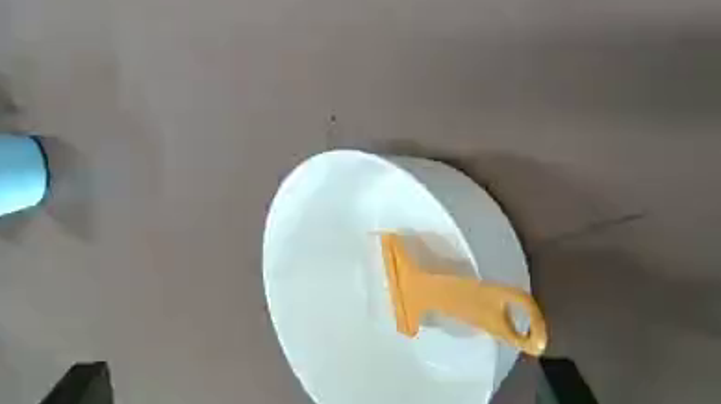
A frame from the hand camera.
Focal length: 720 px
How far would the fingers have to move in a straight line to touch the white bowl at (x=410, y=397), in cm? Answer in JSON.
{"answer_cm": 15.2}

